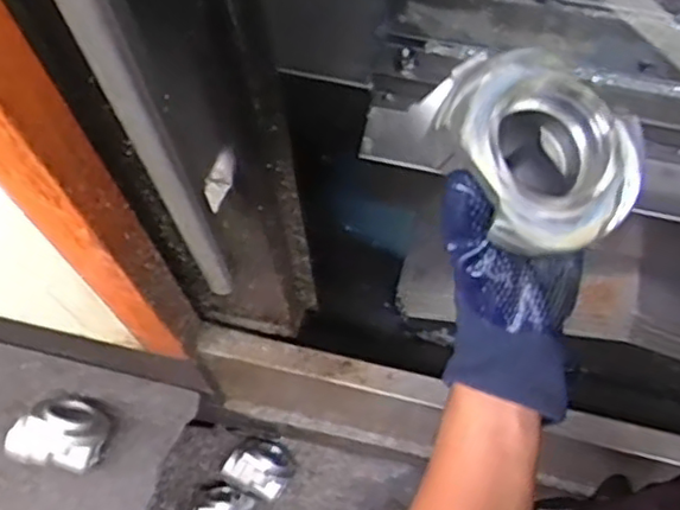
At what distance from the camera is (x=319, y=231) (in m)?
1.231

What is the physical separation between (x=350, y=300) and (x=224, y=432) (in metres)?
0.369

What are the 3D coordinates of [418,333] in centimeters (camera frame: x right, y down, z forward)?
(12.5, 12.6, 118.2)

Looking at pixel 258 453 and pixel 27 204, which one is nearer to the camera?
pixel 27 204

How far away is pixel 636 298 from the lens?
990 mm

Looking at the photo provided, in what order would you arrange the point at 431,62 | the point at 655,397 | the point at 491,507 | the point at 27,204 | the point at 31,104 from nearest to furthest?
the point at 491,507 < the point at 31,104 < the point at 27,204 < the point at 431,62 < the point at 655,397

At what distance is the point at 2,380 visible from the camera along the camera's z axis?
1.105 metres

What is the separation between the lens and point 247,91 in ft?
1.883

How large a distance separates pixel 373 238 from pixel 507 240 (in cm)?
84.0

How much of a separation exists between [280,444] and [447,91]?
107.5cm

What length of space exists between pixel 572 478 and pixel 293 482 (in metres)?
0.521

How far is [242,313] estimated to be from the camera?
3.131 feet

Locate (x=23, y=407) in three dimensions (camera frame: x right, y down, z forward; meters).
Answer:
(-0.464, 0.223, 1.092)

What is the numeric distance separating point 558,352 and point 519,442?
5.7 centimetres

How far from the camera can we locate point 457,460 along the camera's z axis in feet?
1.381

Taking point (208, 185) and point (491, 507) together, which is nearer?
point (491, 507)

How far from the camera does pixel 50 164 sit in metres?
0.548

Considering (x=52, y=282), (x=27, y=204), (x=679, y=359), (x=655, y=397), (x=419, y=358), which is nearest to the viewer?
(x=27, y=204)

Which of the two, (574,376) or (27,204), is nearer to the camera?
(27,204)

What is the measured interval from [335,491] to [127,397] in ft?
1.496

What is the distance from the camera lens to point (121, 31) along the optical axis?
400mm

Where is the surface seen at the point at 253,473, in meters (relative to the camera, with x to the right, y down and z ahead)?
(-0.153, 0.386, 1.307)

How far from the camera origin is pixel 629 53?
0.892 meters
